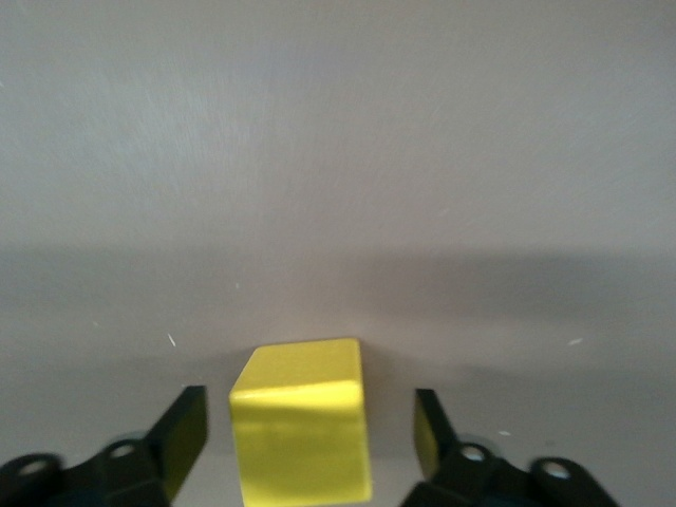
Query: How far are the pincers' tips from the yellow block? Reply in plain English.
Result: 0.9 in away.
